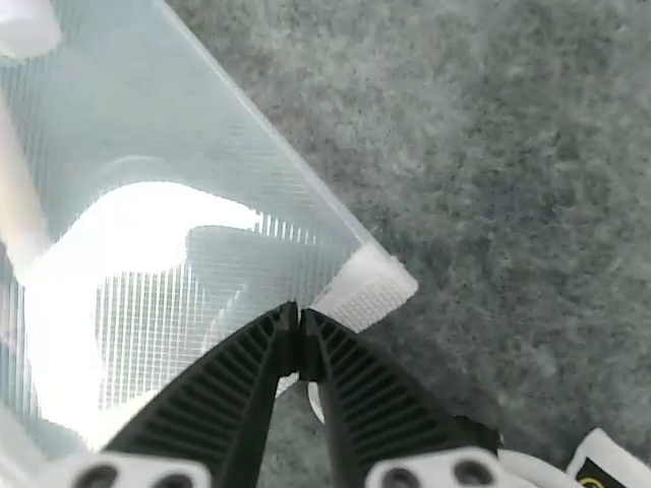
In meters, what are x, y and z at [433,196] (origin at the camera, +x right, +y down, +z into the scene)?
(0.029, -0.014, 0.134)

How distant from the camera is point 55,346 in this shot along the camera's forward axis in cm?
13.4

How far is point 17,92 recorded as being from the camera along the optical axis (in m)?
0.14

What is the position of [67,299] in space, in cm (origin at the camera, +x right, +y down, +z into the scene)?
(-7.8, 1.6, 13.4)

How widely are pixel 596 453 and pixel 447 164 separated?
0.09m

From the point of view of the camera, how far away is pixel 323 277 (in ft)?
0.43

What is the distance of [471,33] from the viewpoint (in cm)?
13.5

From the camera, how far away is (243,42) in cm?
13.9

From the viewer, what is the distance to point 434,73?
136 mm

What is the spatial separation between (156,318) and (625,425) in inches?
5.41

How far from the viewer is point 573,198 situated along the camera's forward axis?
5.20 inches

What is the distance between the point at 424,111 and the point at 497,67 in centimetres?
2.5

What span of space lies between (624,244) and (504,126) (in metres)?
0.05

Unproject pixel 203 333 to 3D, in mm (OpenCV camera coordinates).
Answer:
(-38, 26, 134)

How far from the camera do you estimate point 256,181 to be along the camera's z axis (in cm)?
13.2

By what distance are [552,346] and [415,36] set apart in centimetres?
9.9

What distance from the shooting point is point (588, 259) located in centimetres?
13.1

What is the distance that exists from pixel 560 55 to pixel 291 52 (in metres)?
0.08
